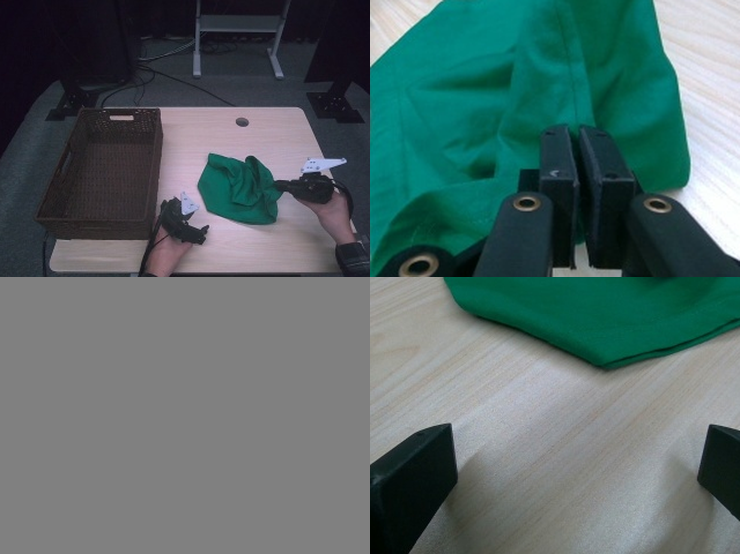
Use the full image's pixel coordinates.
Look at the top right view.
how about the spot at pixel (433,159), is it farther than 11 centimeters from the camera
Yep
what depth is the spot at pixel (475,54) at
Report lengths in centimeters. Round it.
24 centimeters
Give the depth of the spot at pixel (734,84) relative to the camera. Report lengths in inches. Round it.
8 inches
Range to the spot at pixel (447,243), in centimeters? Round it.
16 centimeters
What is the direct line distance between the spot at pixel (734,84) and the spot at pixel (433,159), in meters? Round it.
0.19 meters
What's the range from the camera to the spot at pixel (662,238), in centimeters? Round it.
6 centimeters
